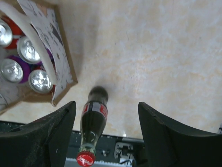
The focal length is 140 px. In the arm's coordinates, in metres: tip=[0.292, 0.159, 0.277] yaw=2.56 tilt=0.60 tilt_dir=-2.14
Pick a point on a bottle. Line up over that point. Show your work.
Bottle: pixel (93, 125)
Going straight down, the gripper lands at: (109, 67)
Error right in the image ≈ -0.029 m
Error up in the image ≈ -0.082 m
Image right, in the arm's axes = (cos(yaw), sin(yaw)) = (cos(2.56), sin(2.56)) = (-0.836, 0.549)
Image up, in the arm's axes = (-sin(yaw), cos(yaw)) = (-0.549, -0.836)
Move = error right × image right + error up × image up = -0.029 × (-0.836, 0.549) + (-0.082) × (-0.549, -0.836) = (0.069, 0.053) m
New position = tip + move = (0.292, 0.159) + (0.069, 0.053) = (0.361, 0.212) m
Distance to move = √(0.069² + 0.053²) = 0.087 m
Lined up to begin with (within 0.02 m)? 0.087 ≥ 0.02, so no
